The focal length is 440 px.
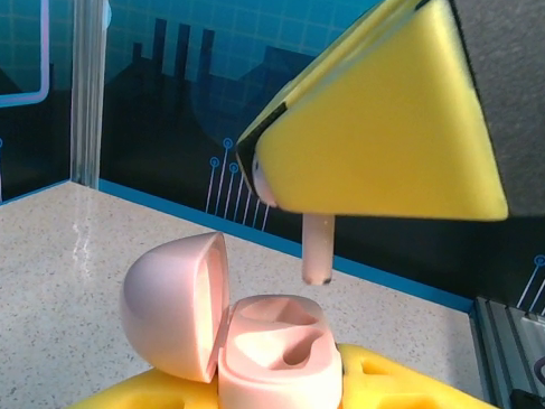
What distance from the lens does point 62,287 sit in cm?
50.7

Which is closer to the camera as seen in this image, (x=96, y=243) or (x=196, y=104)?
(x=96, y=243)

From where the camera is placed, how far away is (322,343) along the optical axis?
2.90 inches

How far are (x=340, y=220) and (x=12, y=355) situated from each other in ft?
1.601

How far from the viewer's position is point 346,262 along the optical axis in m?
0.718

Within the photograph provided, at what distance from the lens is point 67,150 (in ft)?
2.608

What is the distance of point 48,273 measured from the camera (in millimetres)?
524

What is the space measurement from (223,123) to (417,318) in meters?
0.428

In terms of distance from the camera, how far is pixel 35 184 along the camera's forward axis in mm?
743

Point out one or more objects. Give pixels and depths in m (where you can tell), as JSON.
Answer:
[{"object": "pale pink earbud", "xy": [316, 247]}, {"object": "open pink case", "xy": [276, 389], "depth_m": 0.061}]

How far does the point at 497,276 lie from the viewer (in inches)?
26.11

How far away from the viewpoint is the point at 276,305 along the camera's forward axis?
0.289 ft

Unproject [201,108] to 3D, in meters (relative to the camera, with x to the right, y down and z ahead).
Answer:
(-0.118, -0.161, 0.733)

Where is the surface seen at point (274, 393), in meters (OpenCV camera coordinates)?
(0.000, 0.027, 0.061)

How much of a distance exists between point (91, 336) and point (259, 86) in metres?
0.439

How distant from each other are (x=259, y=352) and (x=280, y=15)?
65.2 centimetres

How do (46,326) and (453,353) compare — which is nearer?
(46,326)
